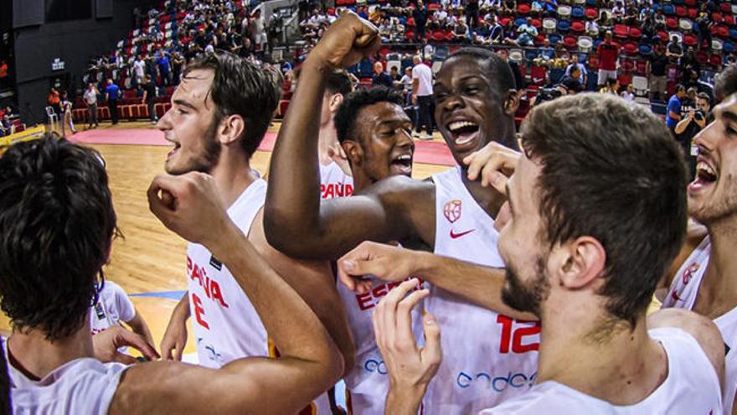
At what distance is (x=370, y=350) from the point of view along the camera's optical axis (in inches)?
118

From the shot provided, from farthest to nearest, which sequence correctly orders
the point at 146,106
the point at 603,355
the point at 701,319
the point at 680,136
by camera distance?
the point at 146,106, the point at 680,136, the point at 701,319, the point at 603,355

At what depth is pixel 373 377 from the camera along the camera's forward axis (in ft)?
9.66

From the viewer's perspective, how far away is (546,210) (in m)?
1.52

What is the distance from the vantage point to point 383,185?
8.52 feet

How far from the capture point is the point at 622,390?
150 centimetres

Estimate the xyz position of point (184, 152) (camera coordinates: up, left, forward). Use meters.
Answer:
(0.24, 0.81, 3.09)

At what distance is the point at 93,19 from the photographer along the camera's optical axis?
82.8 ft

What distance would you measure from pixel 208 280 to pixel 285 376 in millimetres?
1078

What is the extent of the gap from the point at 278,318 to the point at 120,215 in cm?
935

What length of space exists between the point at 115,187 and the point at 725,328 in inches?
460

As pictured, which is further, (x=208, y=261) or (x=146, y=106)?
(x=146, y=106)

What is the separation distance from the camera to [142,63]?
20953mm

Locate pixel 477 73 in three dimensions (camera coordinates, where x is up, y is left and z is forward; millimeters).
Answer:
(562, -458, 2936)

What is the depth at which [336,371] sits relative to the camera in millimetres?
1983

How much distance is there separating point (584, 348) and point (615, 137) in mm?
462

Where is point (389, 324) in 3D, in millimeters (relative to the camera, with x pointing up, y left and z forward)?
(-287, -52, 1716)

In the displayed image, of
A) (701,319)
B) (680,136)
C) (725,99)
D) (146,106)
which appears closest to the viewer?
(701,319)

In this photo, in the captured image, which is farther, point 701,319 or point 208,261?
point 208,261

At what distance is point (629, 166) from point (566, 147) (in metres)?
0.13

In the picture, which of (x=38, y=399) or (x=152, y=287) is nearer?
(x=38, y=399)

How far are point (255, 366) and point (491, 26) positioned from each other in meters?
18.3

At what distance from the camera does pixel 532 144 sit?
1.57 meters
